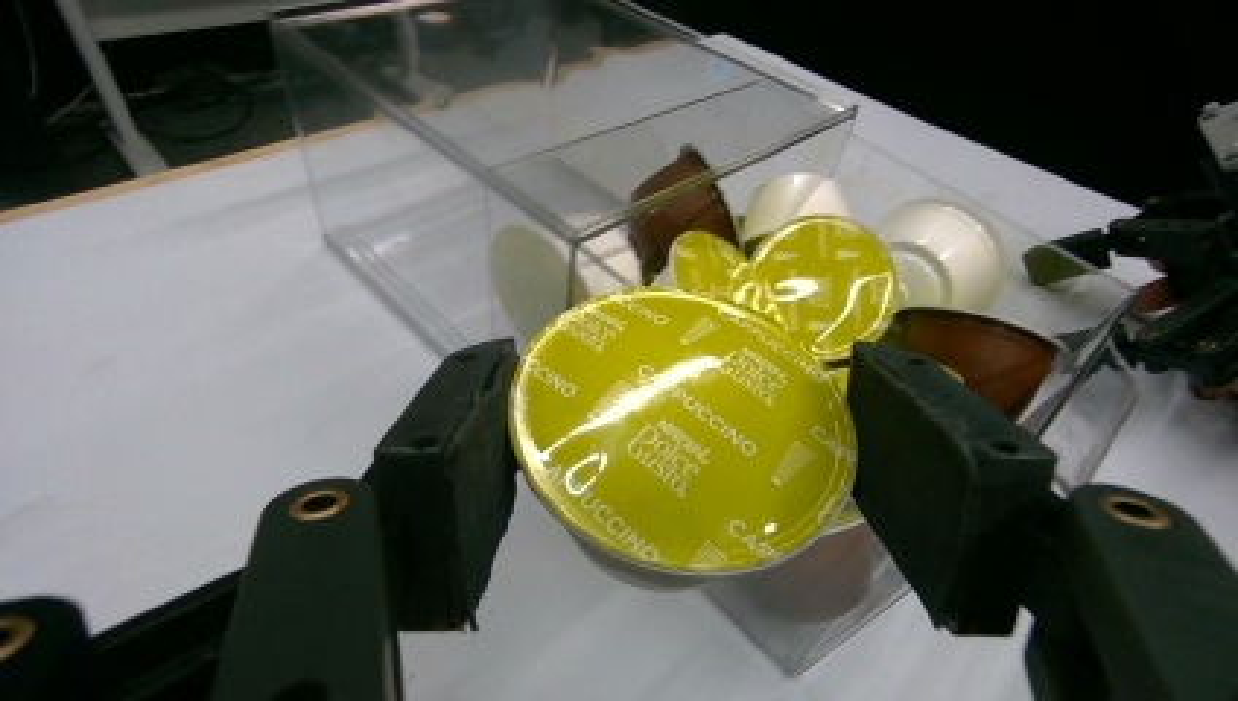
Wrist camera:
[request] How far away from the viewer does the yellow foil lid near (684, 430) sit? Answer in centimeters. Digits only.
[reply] 9.1
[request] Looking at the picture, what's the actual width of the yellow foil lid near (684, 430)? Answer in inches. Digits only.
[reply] 2.0
